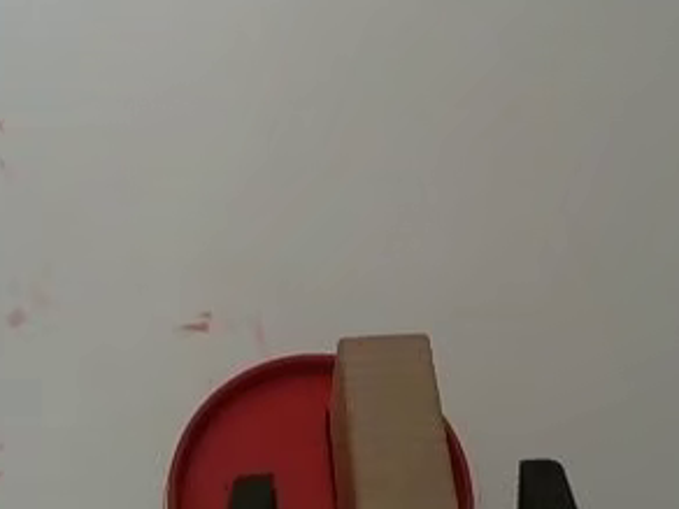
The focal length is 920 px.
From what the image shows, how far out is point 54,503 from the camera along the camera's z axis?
19.4 centimetres

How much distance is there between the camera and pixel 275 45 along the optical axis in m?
0.294

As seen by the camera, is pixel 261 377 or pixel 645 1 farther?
pixel 645 1

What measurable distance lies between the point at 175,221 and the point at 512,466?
4.29 inches

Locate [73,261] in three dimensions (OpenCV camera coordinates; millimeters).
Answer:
(-68, 2, 236)

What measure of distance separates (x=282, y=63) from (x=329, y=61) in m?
0.015

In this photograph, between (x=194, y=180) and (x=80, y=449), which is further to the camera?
(x=194, y=180)

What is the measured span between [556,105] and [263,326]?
0.410 ft

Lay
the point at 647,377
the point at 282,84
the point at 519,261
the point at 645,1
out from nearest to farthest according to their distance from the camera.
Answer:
the point at 647,377, the point at 519,261, the point at 282,84, the point at 645,1

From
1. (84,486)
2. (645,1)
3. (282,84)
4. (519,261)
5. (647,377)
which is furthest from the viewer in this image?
(645,1)

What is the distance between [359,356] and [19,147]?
137 millimetres

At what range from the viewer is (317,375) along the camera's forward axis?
8.23 inches

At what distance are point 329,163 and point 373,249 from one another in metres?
0.034

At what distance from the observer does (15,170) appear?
25.5 centimetres

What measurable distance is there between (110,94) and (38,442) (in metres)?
0.115

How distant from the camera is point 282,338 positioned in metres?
0.226

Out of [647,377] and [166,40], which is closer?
[647,377]

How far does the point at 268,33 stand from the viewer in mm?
297

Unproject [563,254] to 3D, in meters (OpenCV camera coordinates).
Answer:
(0.062, 0.000, 0.251)

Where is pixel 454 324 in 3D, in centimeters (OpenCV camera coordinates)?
(2.9, 1.8, 23.3)

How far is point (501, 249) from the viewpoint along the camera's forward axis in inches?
9.85

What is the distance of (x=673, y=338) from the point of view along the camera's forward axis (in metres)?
0.236

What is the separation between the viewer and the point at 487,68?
0.296 meters
